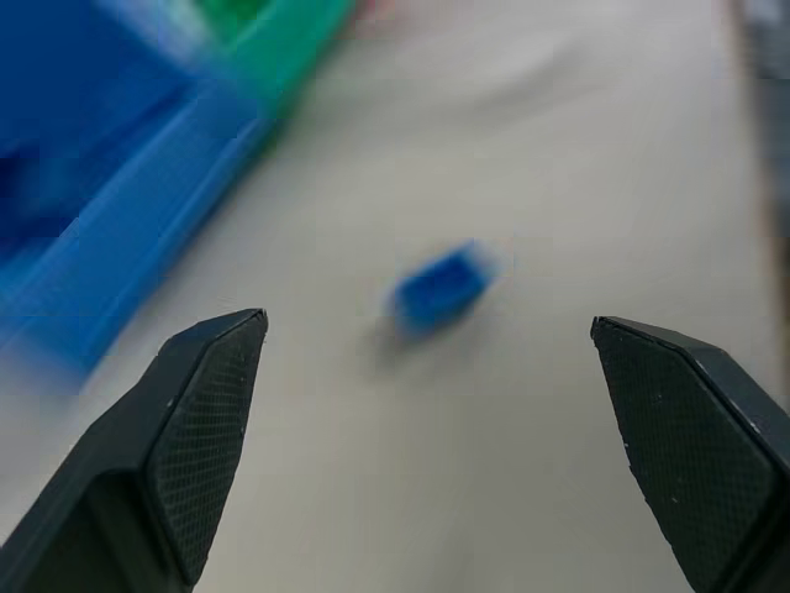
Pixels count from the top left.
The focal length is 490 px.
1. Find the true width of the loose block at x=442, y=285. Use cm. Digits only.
2.2
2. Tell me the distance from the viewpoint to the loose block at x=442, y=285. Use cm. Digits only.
16.4
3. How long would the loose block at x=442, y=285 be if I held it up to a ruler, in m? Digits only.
0.039
